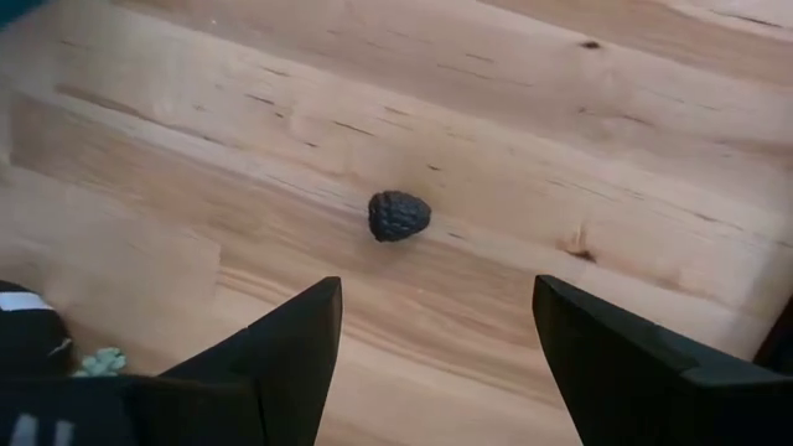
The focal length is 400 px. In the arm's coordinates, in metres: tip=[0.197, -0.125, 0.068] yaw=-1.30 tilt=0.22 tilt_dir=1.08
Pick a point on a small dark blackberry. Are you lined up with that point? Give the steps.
Small dark blackberry: at (400, 212)
Spot straight below the gripper: (454, 227)
Offset right in the image: about -0.022 m
Offset up in the image: about 0.010 m
Image right, in the arm's axes = (cos(yaw), sin(yaw)) = (cos(-1.30), sin(-1.30)) = (0.267, -0.964)
Image up, in the arm's axes = (-sin(yaw), cos(yaw)) = (0.964, 0.267)
Move = offset right * image right + offset up * image up = -0.022 * (0.267, -0.964) + 0.010 * (0.964, 0.267) = (0.004, 0.024) m
Goal = tip + move = (0.197, -0.125) + (0.004, 0.024) = (0.201, -0.101) m
Length of the move = sqrt(0.004^2 + 0.024^2) = 0.024 m
Lined up (within 0.02 m)? 0.024 >= 0.02, so no
